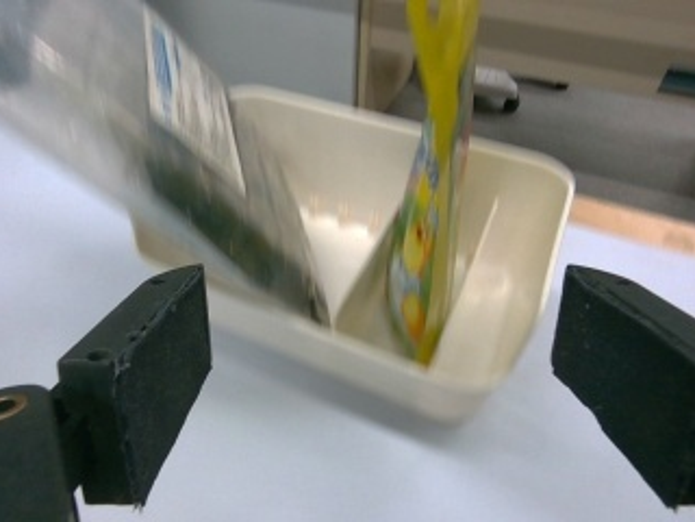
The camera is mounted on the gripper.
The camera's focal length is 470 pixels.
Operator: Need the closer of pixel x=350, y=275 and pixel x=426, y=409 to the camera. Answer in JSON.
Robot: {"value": "pixel x=426, y=409"}
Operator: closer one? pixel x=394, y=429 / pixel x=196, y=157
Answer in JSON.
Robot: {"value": "pixel x=196, y=157"}
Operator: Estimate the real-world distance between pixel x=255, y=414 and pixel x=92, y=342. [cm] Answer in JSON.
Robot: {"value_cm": 20.4}
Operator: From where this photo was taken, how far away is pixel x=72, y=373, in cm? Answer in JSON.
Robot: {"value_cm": 6.2}
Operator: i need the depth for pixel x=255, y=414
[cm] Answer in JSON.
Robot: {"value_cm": 25.7}
